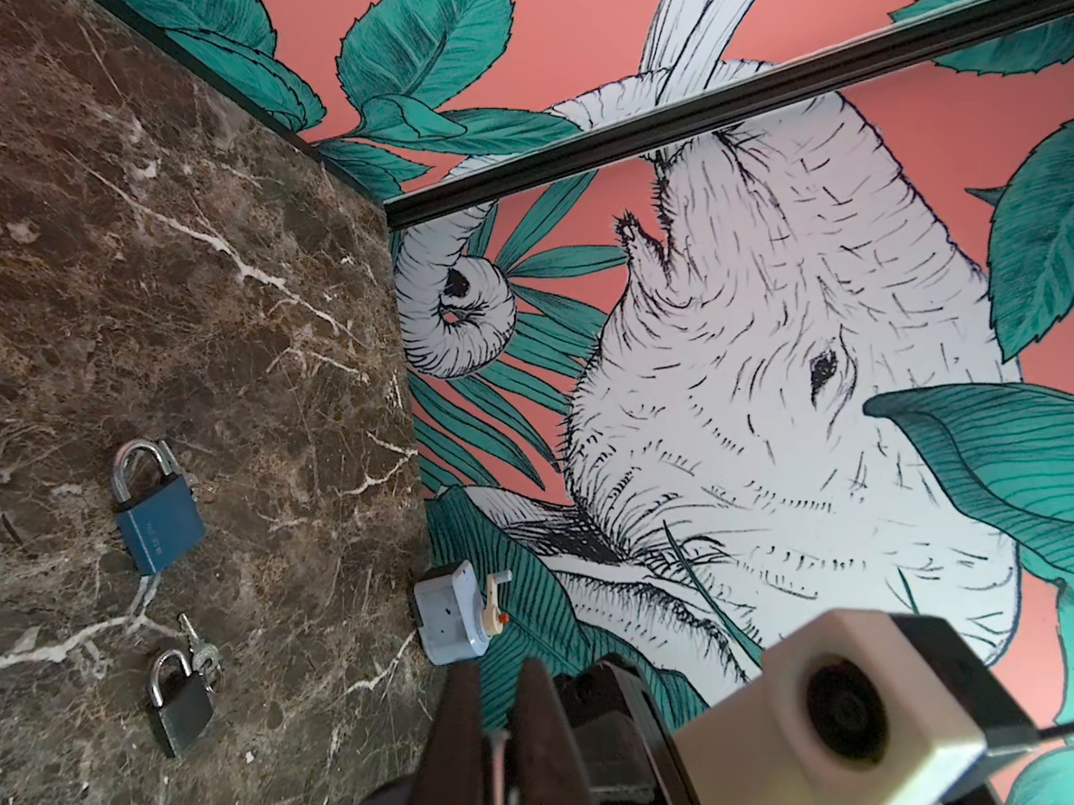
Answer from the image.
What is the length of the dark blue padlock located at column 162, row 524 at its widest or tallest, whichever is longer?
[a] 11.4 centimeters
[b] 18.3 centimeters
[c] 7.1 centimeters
[c]
